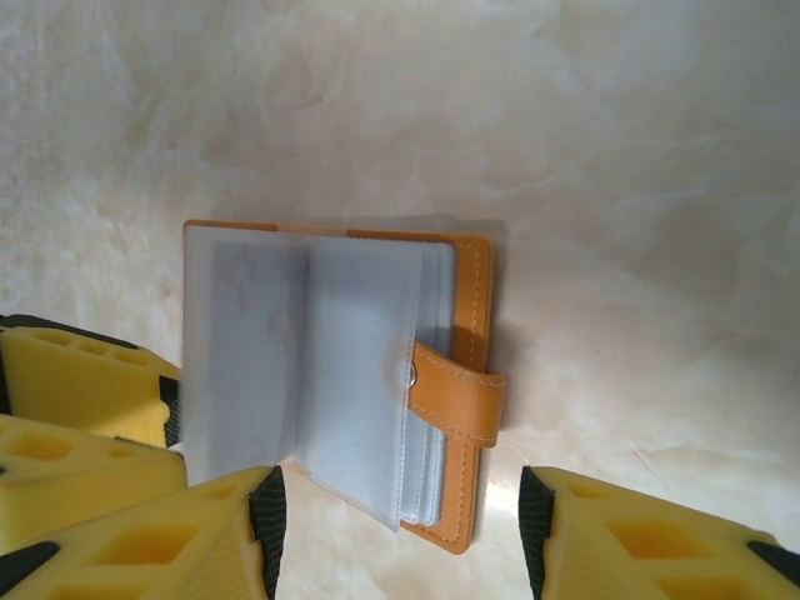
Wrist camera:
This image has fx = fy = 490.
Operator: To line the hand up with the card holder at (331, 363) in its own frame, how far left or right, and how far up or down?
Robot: 24 mm left, 21 mm down.
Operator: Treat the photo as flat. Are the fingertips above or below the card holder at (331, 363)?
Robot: Below.
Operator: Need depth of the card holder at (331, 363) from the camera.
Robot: 172 mm.
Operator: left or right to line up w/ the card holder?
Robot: Left.
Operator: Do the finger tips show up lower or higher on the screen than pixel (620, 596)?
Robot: Higher.
